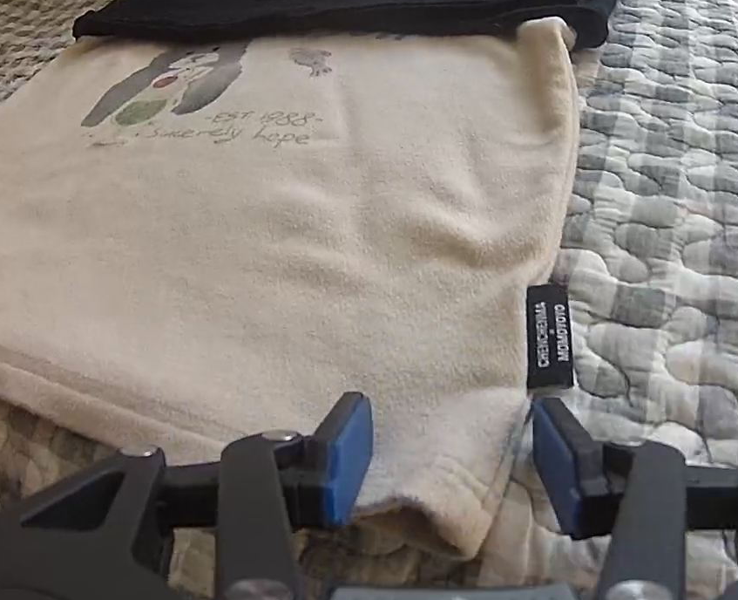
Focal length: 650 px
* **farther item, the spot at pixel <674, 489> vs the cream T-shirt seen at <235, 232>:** the cream T-shirt seen at <235, 232>
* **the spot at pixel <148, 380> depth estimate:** 0.191 m
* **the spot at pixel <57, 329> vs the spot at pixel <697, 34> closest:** the spot at pixel <57, 329>
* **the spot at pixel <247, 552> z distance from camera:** 0.067 m
